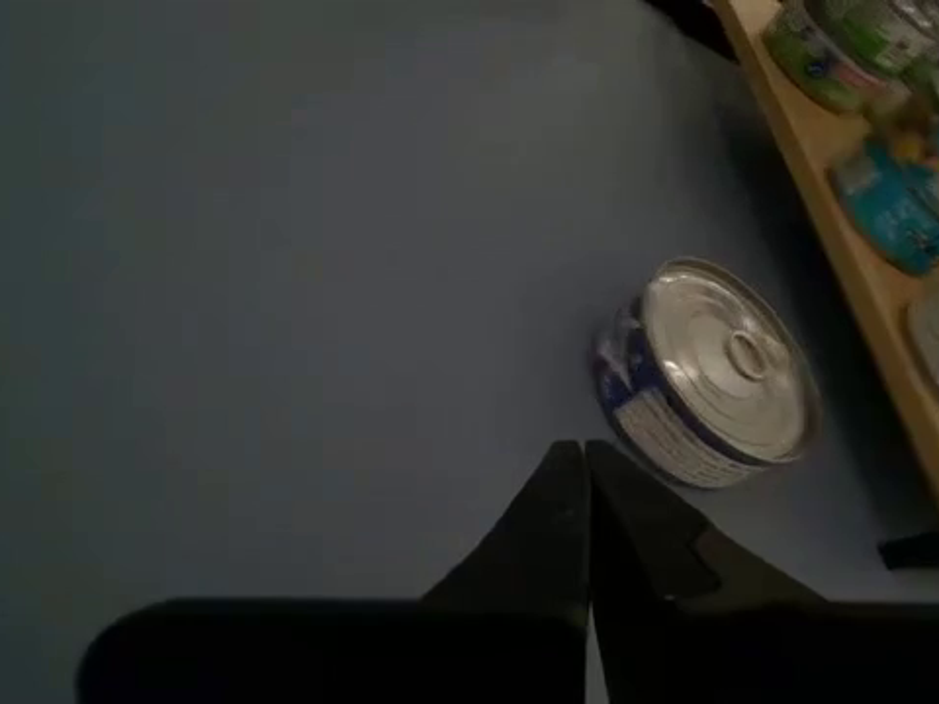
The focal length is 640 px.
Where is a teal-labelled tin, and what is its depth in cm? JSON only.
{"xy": [916, 241], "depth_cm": 31.4}
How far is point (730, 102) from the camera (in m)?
0.449
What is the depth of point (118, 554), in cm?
13.5
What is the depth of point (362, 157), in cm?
23.2
